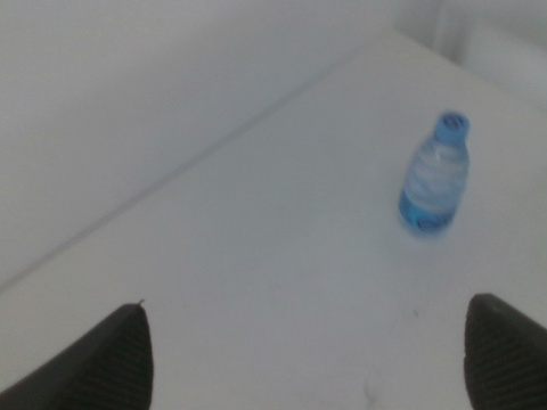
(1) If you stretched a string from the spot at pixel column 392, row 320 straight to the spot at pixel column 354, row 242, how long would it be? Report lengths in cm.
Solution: Approx. 10.9 cm.
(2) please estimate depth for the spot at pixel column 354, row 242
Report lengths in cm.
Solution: Approx. 62.6 cm.
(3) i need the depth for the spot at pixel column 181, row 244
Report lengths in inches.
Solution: Approx. 25.8 in.
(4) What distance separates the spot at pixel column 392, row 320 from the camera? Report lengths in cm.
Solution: Approx. 55.9 cm.
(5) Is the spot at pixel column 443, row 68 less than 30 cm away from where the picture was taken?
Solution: No.
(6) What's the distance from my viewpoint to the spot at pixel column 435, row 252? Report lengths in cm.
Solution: Approx. 60.2 cm.
